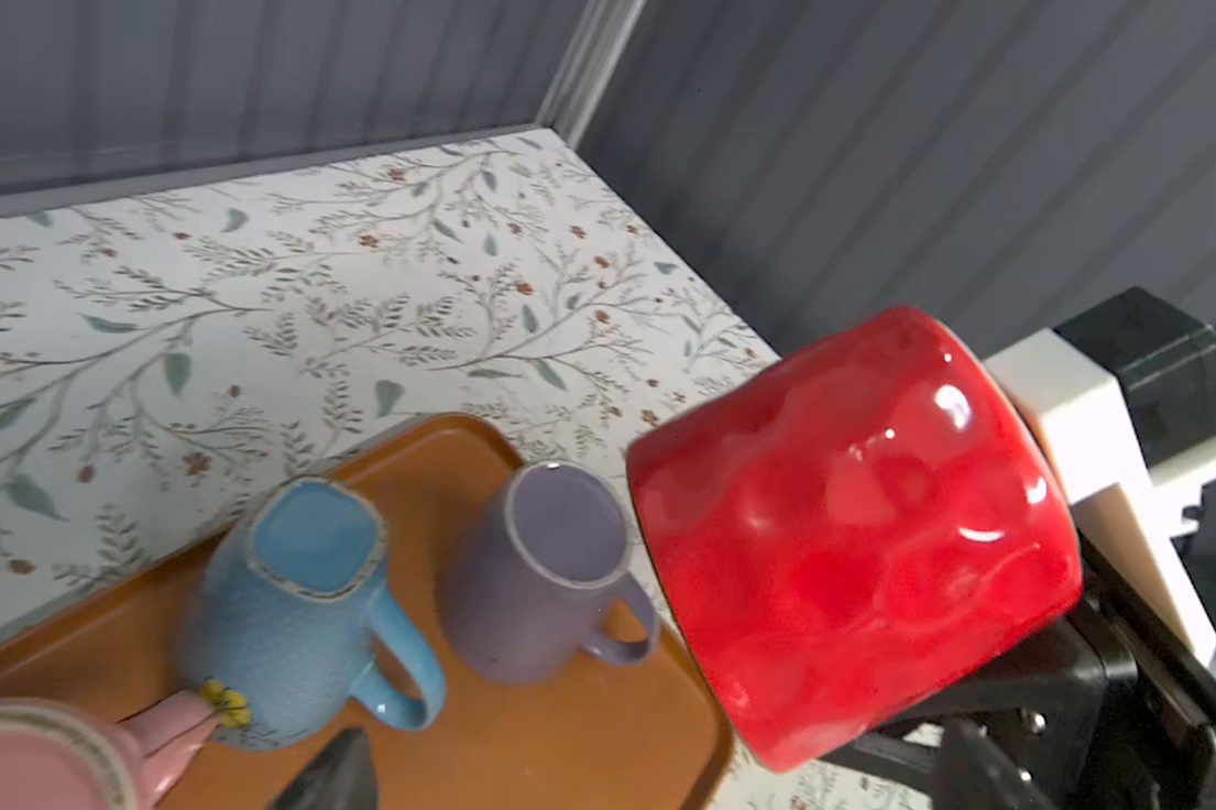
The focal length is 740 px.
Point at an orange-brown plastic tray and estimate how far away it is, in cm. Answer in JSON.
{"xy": [545, 799], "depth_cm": 37.5}
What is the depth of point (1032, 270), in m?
0.651
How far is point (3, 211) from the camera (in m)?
0.441
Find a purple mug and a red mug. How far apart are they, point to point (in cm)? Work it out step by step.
Purple mug: at (537, 575), depth ≈ 35.6 cm
Red mug: at (853, 515), depth ≈ 16.0 cm
Gap across the image ≈ 12.0 cm
Depth gap = 35.6 − 16.0 = 19.6 cm
Straight-line distance = √(gap across the image² + depth gap²) = √(12.0² + 19.6²) = 23.0 cm
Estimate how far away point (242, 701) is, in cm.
30.2
